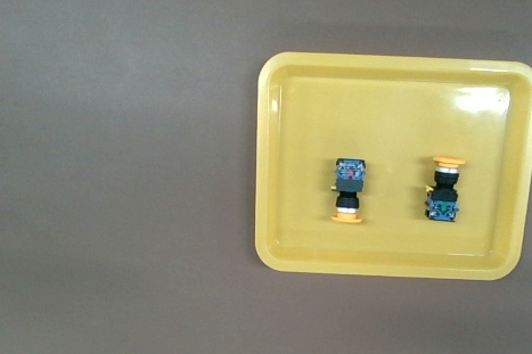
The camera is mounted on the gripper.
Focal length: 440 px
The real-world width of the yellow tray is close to 33.4 centimetres.
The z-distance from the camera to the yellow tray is 51.8 centimetres.
